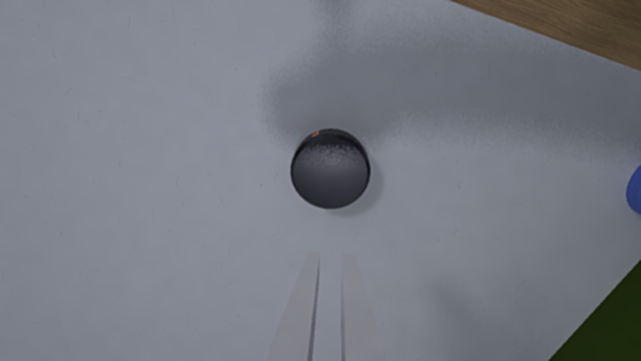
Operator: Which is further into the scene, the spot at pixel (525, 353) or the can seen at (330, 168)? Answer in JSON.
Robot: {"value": "spot at pixel (525, 353)"}
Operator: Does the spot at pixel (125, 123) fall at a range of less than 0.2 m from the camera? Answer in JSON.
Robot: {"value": false}
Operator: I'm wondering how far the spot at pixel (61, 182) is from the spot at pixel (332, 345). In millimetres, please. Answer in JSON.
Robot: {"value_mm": 433}
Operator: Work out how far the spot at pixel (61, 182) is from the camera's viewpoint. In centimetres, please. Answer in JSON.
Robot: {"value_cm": 34.7}
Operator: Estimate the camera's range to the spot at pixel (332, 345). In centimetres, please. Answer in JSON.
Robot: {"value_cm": 42.8}
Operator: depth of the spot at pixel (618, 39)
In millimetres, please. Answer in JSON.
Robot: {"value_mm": 998}
